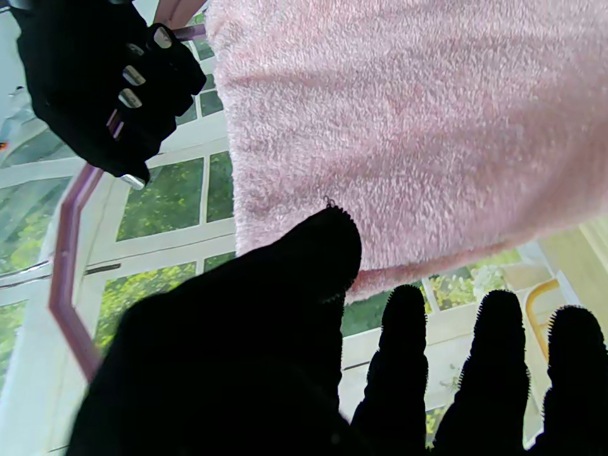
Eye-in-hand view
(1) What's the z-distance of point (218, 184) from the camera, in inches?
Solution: 32.3 inches
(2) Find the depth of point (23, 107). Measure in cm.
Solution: 110.4 centimetres
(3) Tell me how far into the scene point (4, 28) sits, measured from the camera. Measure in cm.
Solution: 105.1 centimetres
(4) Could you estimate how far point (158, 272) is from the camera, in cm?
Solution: 72.3 centimetres
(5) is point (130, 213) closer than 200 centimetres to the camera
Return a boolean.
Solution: true
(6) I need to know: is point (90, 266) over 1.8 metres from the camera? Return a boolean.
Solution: false
